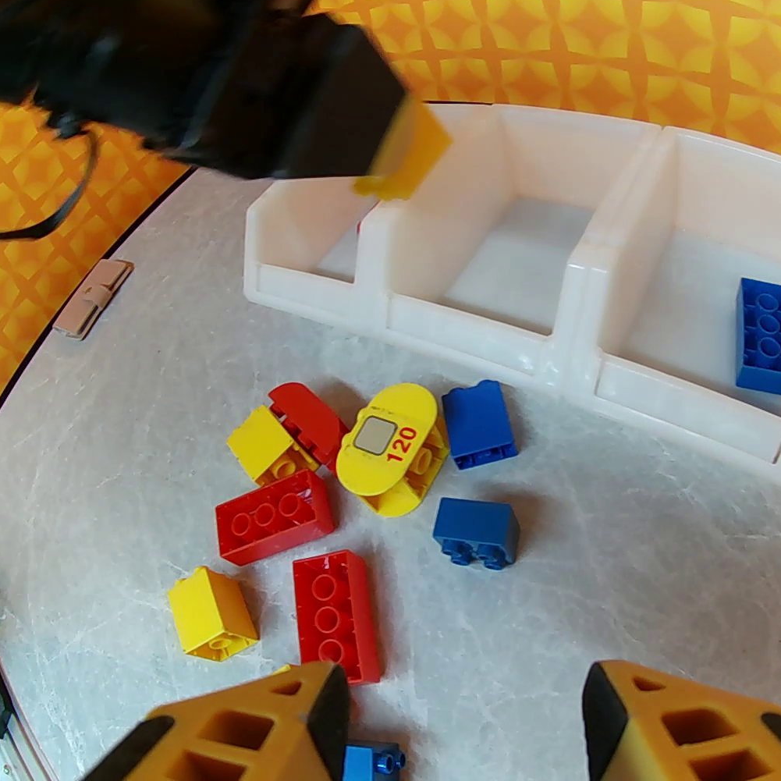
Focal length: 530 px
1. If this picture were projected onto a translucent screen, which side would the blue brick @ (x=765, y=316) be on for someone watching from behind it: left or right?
Left.
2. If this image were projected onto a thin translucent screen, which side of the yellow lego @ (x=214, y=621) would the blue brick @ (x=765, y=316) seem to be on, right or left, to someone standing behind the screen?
Left.
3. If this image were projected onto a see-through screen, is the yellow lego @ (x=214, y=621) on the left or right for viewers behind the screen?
Right.
